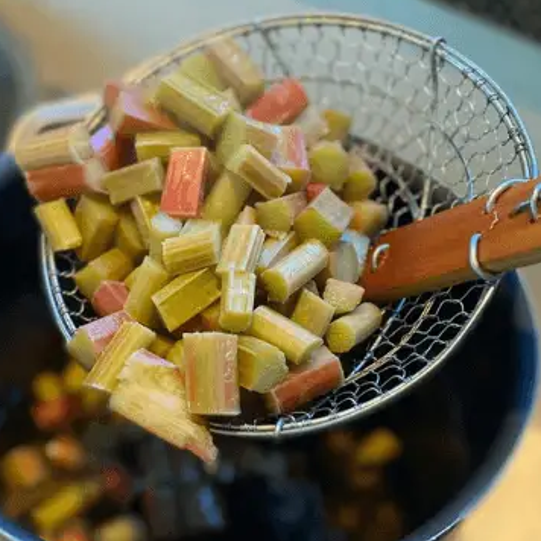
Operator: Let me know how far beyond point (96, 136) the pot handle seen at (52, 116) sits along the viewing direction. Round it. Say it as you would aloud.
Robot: Eight centimetres.
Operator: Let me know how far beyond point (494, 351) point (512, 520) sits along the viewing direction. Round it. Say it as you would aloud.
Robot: Nine centimetres.
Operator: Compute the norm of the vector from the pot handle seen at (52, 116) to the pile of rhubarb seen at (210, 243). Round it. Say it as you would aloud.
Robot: Fifteen centimetres.
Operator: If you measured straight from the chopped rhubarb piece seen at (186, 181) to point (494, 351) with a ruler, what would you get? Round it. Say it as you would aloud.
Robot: Twelve centimetres.
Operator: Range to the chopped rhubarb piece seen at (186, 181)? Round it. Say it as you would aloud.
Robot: Forty-nine centimetres.
